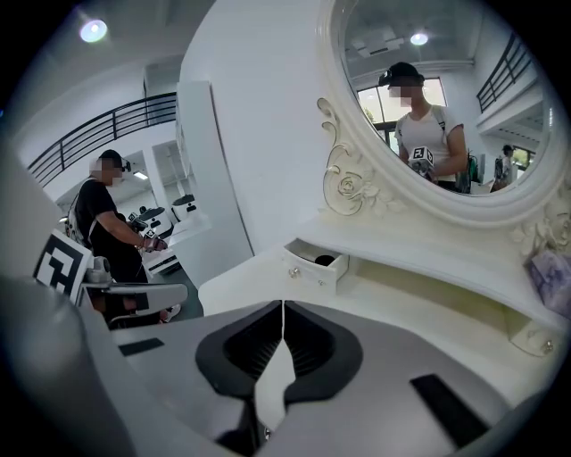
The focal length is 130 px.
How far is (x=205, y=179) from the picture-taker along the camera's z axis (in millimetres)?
843

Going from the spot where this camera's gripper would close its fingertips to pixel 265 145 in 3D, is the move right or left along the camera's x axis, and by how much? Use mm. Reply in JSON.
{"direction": "left", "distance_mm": 83}

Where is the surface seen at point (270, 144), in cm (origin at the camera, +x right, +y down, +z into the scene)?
(-6.3, -37.0, 49.3)

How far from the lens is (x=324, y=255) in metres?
0.32

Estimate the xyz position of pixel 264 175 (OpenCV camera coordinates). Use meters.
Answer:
(-0.104, -0.282, 0.614)

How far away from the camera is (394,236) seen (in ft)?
0.80

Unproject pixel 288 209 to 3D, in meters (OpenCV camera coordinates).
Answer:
(0.011, -0.107, 0.580)

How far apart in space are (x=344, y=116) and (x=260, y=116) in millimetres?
405

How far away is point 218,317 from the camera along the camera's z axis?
74mm

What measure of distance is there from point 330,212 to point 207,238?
932mm

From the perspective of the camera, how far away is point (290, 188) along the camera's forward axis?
20.42 inches

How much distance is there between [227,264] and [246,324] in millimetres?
1153

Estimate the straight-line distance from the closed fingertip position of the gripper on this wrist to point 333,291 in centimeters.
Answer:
17.2

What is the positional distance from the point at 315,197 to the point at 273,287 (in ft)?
1.02

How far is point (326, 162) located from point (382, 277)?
0.33 meters

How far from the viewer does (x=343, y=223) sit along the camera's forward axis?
345 millimetres

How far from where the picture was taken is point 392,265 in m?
0.19

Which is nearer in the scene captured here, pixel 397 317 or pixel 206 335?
pixel 206 335

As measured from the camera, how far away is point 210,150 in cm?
80.3

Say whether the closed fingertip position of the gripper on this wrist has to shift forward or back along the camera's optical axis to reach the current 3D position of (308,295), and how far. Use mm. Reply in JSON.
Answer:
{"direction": "forward", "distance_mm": 161}

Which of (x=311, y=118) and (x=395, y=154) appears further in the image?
(x=311, y=118)

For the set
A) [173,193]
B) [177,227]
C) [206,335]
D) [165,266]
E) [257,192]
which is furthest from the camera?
[173,193]

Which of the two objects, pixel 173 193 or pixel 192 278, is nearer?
pixel 192 278

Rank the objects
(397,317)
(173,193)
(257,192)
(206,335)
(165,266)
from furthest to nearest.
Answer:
(173,193), (165,266), (257,192), (397,317), (206,335)

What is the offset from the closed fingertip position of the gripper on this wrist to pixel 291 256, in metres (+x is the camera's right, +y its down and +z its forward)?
(0.018, -0.004, 0.182)

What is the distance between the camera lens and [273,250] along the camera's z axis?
457 mm

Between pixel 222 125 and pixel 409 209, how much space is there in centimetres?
110.7
